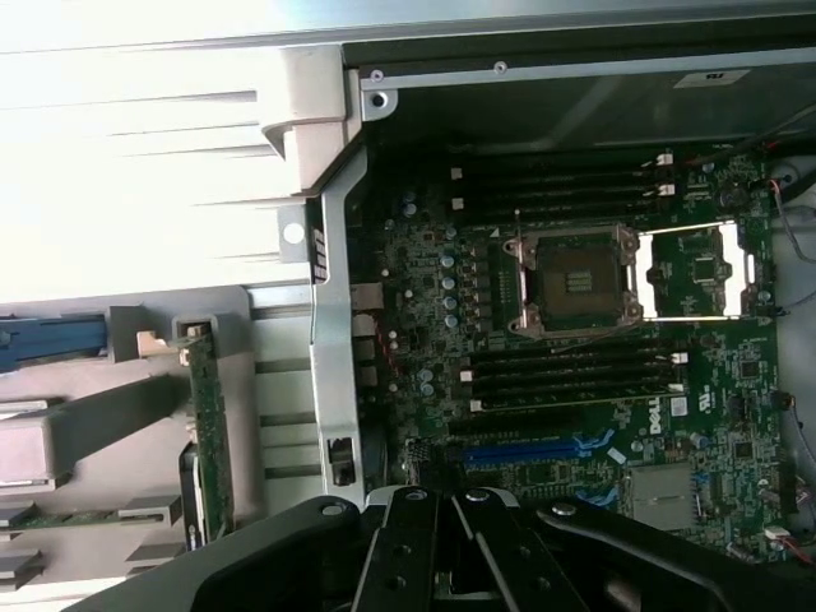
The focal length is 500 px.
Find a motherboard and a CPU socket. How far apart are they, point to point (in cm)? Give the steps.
Motherboard: at (565, 325), depth ≈ 35.2 cm
CPU socket: at (576, 273), depth ≈ 35.1 cm
Gap across the image ≈ 3.7 cm
Depth gap = 35.2 − 35.1 = 0.1 cm
Distance = √(gap across the image² + depth gap²) = √(3.7² + 0.1²) = 3.7 cm
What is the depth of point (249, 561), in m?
0.084
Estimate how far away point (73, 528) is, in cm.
36.6
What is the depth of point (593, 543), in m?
0.093
